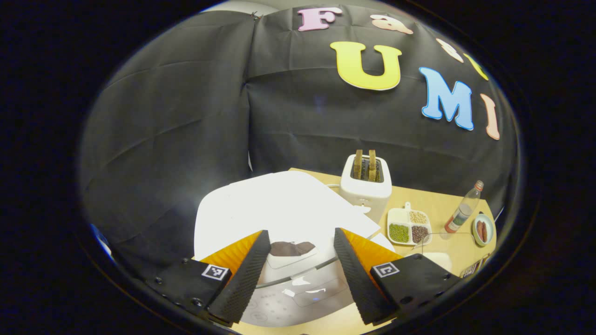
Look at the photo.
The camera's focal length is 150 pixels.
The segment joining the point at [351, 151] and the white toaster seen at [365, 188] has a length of 0.417 m.
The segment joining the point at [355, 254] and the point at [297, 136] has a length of 0.735 m.
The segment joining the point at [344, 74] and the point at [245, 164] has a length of 0.793 m.
